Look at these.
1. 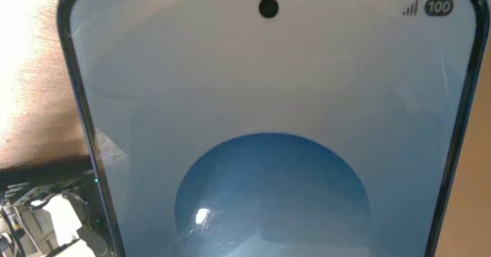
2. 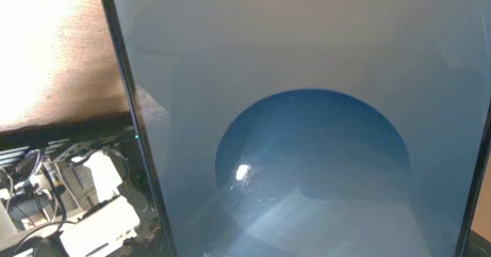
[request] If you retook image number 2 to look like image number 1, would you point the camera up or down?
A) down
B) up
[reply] B
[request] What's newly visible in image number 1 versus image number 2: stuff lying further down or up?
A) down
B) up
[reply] B
